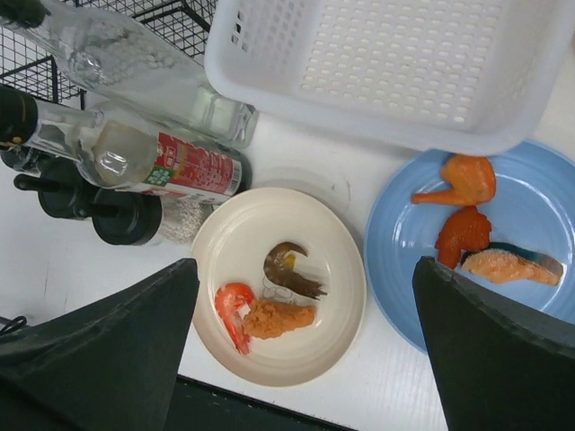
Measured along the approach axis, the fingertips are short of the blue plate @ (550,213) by 0.131 metres.
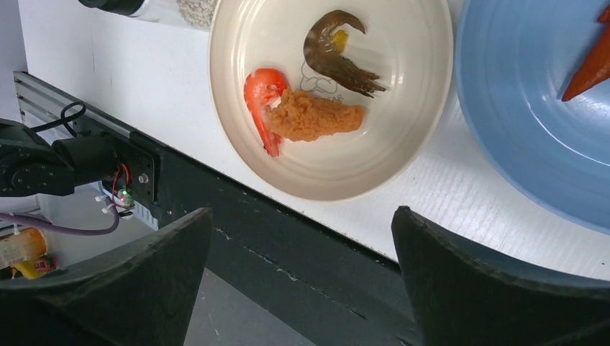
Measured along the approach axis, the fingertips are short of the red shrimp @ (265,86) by 0.146 metres.
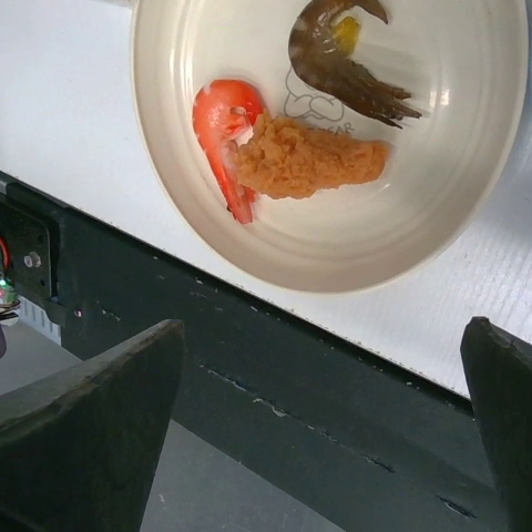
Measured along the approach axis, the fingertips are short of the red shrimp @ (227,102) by 0.145 metres.
